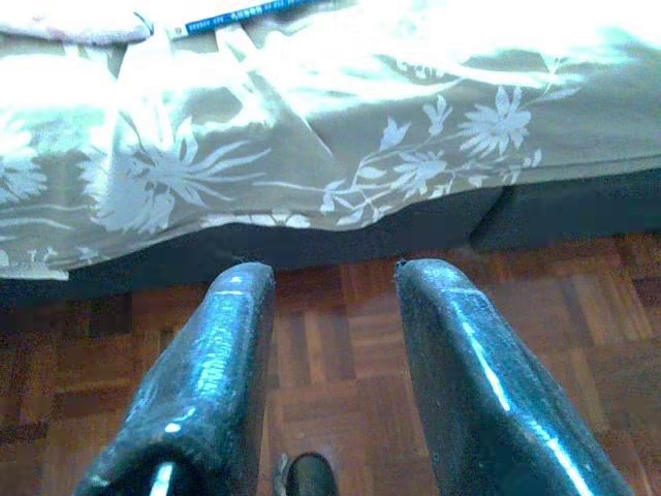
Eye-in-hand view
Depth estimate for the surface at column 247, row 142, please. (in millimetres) Maybe 418 mm.
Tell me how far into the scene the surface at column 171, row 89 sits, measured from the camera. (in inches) It's roughly 15.4 in from the lens.
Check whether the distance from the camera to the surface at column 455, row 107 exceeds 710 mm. No
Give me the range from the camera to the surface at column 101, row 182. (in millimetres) Looks like 427 mm.
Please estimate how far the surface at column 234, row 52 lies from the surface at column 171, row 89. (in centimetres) Somewhere around 7.0 cm.
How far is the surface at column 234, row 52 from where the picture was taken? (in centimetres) I'd estimate 38.9 cm.
